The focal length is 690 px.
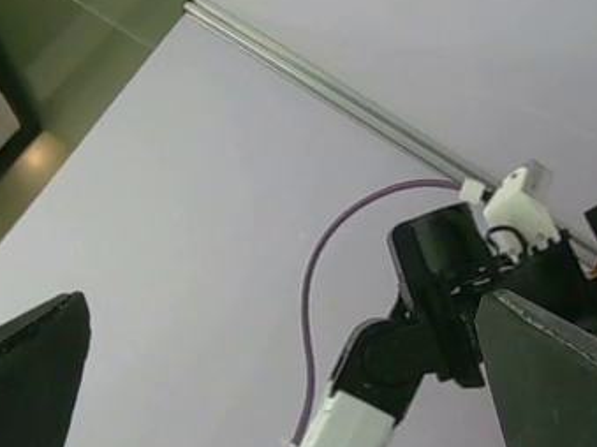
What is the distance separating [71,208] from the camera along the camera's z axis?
0.934 metres

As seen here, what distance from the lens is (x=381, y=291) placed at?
948 millimetres

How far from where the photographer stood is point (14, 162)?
2338 mm

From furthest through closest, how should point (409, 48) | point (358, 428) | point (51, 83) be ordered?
point (51, 83)
point (409, 48)
point (358, 428)

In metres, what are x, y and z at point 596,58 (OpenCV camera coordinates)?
(0.305, -0.169, 0.706)

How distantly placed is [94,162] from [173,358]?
29.3 cm

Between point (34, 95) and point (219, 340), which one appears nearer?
point (219, 340)

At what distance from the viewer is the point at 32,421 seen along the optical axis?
0.381 ft

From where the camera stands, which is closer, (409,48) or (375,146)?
(409,48)

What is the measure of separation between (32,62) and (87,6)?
0.514 meters

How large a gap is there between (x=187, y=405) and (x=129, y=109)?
0.421 meters

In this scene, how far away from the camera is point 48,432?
0.124 metres

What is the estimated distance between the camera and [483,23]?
749 millimetres

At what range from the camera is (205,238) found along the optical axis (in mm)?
945

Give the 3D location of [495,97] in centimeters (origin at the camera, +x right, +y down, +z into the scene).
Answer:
(23.9, -15.3, 84.0)

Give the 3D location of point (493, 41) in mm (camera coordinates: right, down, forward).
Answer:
(216, -202, 764)

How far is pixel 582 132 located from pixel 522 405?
75.6 centimetres

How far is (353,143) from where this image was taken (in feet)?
3.311

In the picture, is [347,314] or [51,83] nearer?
[347,314]

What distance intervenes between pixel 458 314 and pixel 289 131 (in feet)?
1.801

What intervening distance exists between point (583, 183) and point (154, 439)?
63.6 cm

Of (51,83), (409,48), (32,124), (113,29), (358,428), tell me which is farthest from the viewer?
(32,124)

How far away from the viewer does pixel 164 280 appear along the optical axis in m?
0.922
